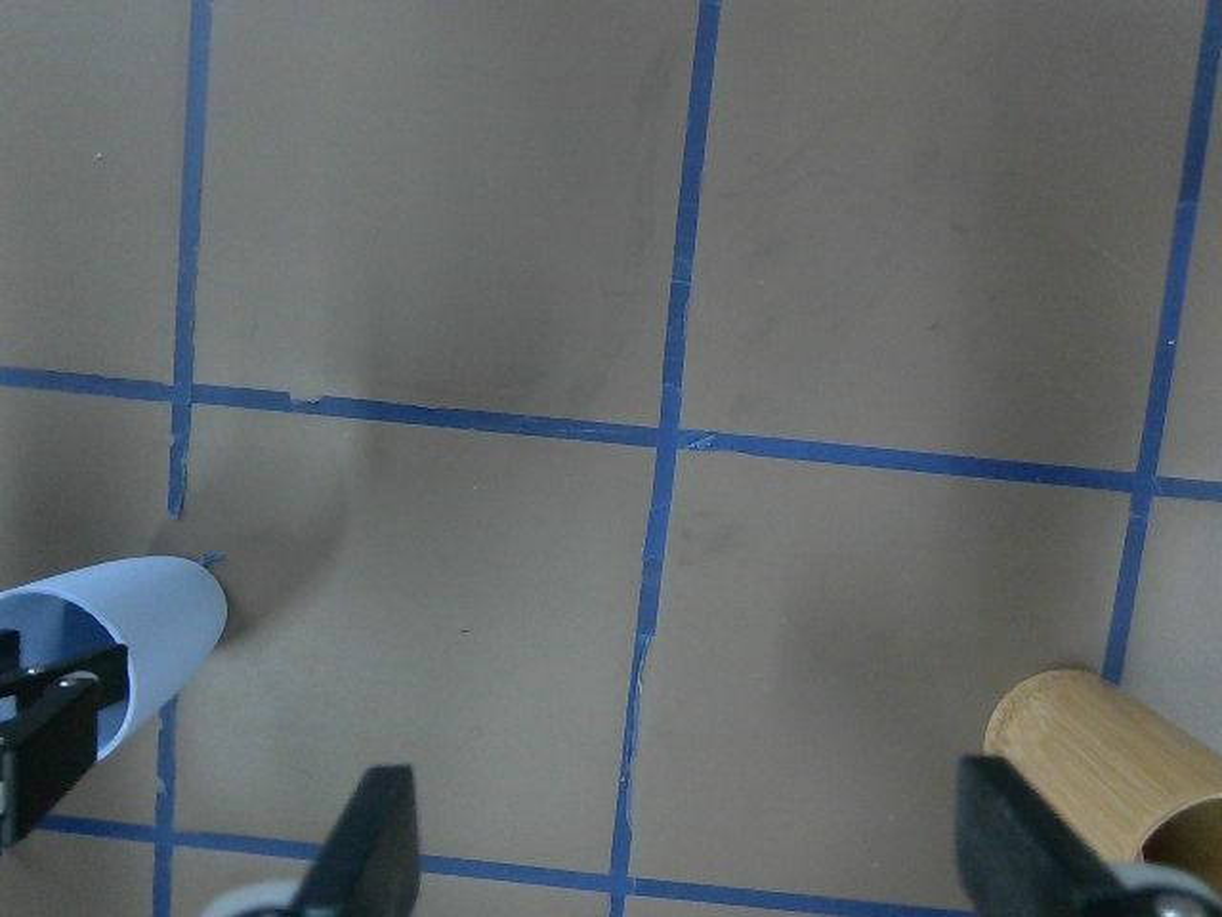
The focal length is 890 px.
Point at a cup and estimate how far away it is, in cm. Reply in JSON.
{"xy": [159, 606], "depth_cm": 39.1}
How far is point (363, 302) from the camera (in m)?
0.439
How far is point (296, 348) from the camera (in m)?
0.443
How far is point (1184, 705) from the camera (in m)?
0.451
